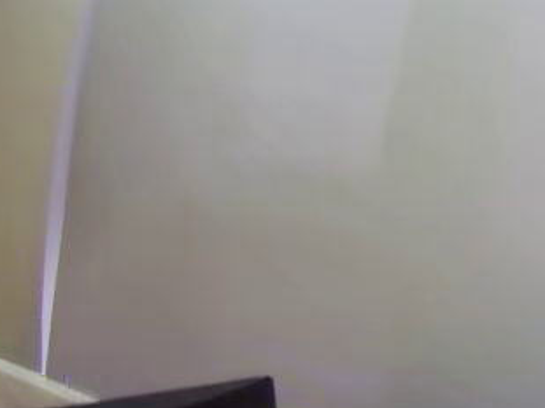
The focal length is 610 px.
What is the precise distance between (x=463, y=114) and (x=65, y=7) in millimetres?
628

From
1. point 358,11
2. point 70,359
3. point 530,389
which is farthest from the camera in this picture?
point 70,359

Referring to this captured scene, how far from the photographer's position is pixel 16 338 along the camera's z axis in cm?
91.8

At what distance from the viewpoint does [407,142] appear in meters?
0.67

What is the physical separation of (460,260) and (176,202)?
367 millimetres

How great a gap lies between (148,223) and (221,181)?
0.408 feet

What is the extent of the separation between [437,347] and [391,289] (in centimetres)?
8.4

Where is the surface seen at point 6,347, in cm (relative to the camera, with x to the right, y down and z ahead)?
(-46.1, 22.3, 93.0)

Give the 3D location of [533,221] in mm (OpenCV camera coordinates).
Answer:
(281, 18, 611)

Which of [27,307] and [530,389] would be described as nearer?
[530,389]

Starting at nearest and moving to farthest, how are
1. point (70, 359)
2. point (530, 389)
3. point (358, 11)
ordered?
point (530, 389) < point (358, 11) < point (70, 359)

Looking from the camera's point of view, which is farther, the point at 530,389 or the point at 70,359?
the point at 70,359

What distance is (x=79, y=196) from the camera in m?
0.85

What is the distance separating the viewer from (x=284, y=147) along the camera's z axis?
28.53 inches

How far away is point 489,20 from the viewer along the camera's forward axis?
24.92 inches

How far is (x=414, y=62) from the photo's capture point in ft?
2.19

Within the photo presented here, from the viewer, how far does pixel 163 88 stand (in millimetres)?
796

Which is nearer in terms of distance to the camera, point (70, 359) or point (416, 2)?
point (416, 2)

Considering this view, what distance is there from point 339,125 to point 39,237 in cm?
50.0

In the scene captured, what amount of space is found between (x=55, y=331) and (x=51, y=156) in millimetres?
258

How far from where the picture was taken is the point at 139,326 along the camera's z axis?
0.81 m

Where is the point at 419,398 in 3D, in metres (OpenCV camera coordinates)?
(0.163, 0.225, 0.657)

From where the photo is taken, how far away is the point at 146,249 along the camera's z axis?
802mm
